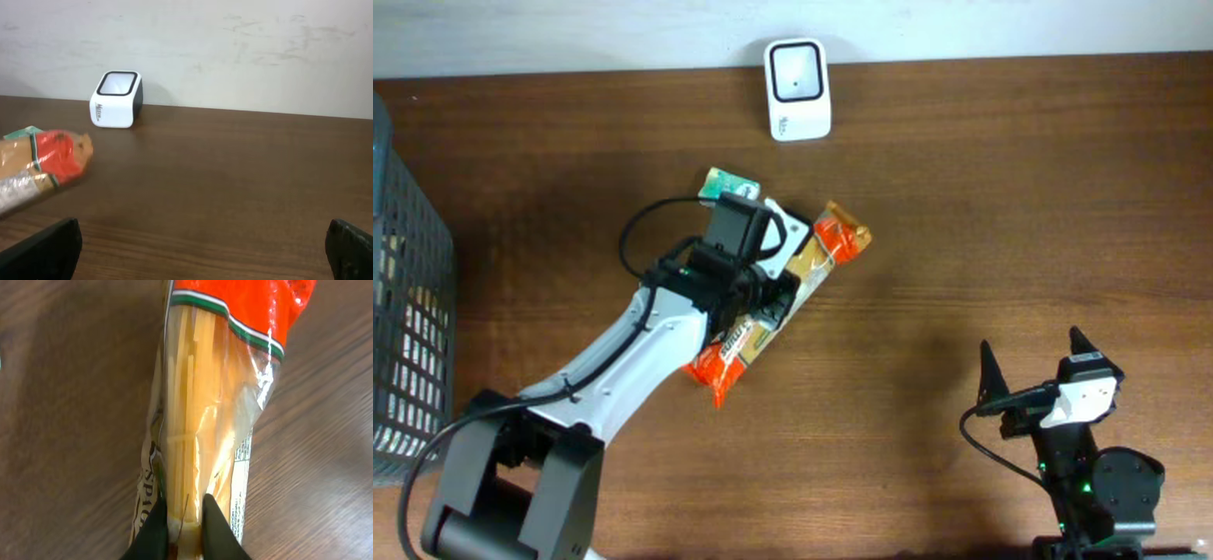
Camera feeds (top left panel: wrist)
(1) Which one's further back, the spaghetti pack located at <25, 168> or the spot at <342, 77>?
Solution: the spot at <342, 77>
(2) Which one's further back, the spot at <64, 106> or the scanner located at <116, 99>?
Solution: the spot at <64, 106>
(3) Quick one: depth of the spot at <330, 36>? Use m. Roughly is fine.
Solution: 0.50 m
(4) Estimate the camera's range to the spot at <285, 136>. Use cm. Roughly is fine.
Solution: 50 cm
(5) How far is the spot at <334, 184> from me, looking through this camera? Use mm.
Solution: 374 mm
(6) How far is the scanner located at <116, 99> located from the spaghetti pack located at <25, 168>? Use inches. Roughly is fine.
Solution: 10 in
